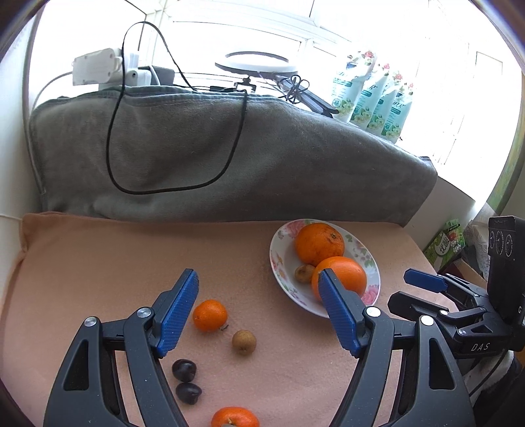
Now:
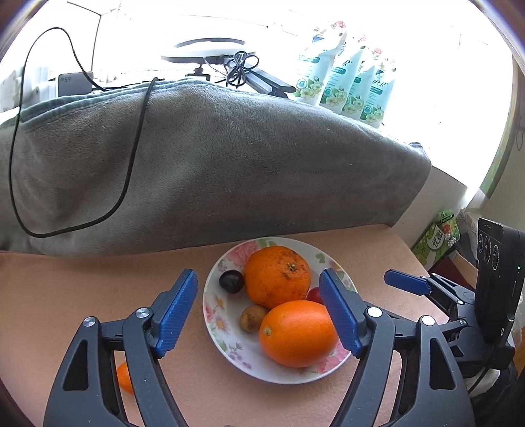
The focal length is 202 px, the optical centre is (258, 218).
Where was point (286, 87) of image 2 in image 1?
[332, 110]
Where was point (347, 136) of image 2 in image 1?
[372, 148]
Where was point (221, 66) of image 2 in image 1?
[273, 81]
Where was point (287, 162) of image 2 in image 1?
[332, 163]
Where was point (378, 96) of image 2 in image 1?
[396, 116]
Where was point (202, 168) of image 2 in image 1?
[280, 160]
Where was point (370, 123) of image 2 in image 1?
[389, 139]
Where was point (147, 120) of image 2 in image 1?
[245, 121]
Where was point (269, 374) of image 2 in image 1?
[318, 311]
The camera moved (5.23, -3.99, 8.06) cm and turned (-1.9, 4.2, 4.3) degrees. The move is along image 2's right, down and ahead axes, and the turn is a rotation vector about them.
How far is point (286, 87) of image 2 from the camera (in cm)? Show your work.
In image 1: (332, 110)
Lens distortion: too large to triangulate
Estimated depth ~ 19.2 cm
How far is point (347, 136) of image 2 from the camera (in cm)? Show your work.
In image 1: (372, 148)
Lens distortion: too large to triangulate
Estimated depth ~ 20.5 cm
